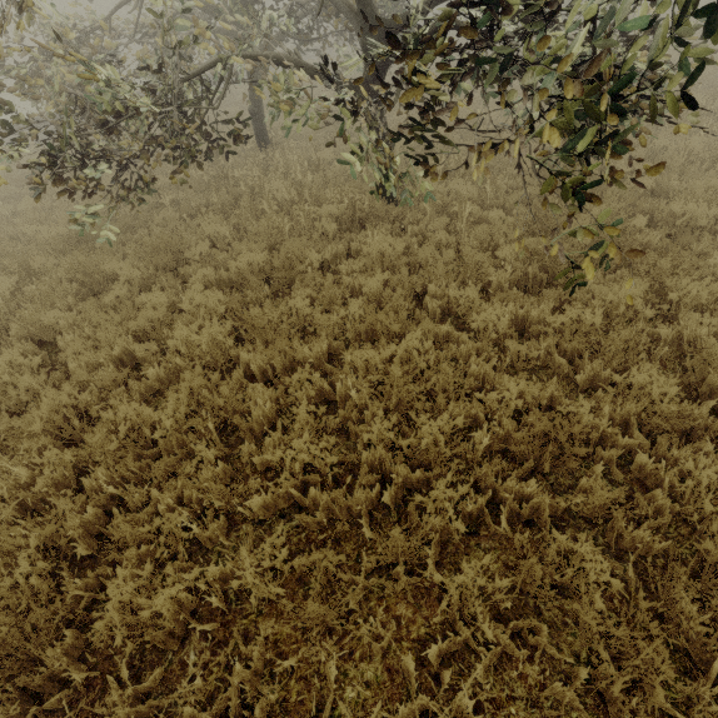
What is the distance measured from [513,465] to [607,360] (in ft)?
5.77

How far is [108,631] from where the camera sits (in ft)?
10.5

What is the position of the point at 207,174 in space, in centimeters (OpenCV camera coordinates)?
(-395, -481, 1027)

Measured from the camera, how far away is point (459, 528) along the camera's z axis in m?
3.27

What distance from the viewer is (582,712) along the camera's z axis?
260cm

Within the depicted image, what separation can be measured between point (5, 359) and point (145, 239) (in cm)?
317

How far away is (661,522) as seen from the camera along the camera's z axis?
10.7ft

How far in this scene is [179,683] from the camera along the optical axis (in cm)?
300

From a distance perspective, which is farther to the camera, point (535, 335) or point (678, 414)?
point (535, 335)

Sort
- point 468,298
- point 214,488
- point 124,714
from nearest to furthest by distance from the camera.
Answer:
1. point 124,714
2. point 214,488
3. point 468,298

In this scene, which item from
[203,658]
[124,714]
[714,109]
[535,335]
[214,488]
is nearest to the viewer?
[124,714]

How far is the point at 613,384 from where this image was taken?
15.2 ft

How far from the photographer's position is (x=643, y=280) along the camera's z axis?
543 cm

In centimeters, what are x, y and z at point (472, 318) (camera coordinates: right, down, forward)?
(146, -53, 517)

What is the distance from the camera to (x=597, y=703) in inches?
106

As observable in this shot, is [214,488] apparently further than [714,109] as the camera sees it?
No

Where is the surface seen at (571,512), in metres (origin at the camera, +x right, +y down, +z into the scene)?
(1.90, 1.36, 3.63)

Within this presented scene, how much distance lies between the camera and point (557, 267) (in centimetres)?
610

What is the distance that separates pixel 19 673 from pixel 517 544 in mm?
4009

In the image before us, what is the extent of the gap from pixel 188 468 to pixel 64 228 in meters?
7.39

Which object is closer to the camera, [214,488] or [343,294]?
[214,488]

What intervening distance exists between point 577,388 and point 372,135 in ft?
12.7

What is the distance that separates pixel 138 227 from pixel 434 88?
797 cm
